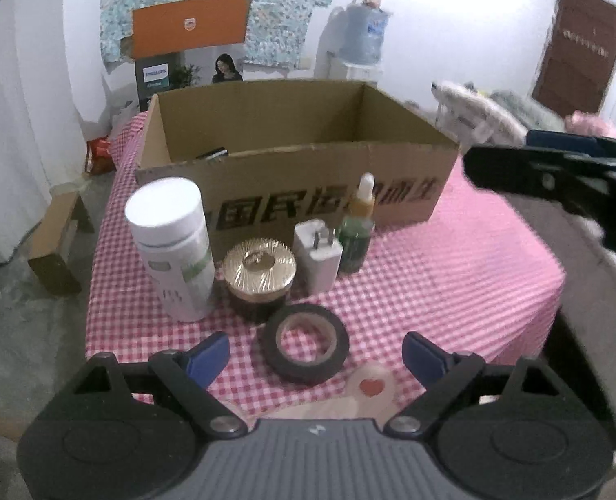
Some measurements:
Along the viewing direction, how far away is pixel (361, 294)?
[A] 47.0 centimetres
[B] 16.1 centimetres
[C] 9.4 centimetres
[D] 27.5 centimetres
D

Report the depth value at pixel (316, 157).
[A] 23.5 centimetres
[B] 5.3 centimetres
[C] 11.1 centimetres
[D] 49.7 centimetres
A

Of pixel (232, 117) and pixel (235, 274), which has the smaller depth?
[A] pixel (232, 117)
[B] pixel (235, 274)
B

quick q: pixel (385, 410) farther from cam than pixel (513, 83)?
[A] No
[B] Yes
A

